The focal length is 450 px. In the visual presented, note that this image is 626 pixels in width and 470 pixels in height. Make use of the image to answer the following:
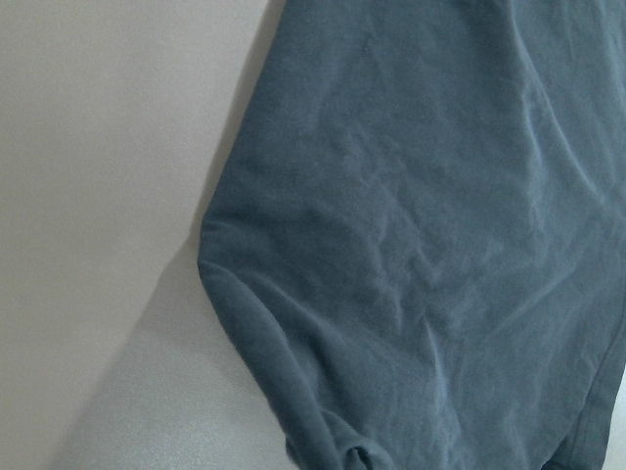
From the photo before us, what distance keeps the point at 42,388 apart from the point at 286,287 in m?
0.104

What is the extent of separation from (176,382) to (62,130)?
111 millimetres

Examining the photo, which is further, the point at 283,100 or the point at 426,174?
the point at 426,174

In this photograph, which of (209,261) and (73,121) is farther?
(209,261)

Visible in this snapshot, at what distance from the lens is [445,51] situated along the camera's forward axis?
0.247 m

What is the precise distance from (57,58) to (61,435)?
0.141 m

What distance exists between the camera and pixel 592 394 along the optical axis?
1.181 ft

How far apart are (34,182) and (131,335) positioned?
68mm

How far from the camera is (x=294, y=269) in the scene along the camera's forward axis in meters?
0.214

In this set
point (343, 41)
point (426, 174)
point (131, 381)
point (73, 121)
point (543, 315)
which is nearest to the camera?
point (73, 121)

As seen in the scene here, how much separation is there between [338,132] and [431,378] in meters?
0.153

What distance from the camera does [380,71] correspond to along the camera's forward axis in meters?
0.228

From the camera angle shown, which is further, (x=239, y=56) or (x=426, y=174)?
(x=426, y=174)

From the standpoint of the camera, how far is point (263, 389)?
196 millimetres

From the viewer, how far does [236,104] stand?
195 mm

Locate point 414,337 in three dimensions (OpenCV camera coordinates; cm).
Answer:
(5.7, 5.6, 25.6)

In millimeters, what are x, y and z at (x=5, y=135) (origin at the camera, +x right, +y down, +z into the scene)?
(-106, -35, 156)

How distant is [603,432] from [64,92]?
1.454ft

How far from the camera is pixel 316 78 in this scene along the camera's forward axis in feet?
0.689

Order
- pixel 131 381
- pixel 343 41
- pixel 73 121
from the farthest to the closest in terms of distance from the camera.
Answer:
pixel 343 41 > pixel 131 381 > pixel 73 121

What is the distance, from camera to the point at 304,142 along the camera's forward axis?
21.0 cm

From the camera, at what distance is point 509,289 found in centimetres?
29.5

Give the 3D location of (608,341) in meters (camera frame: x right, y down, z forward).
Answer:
(0.235, 0.082, 0.361)
